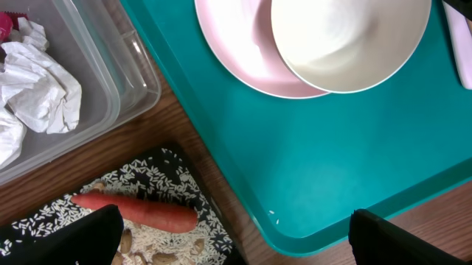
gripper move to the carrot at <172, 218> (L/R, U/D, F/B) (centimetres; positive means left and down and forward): [6.5, 11.4, 11.1]
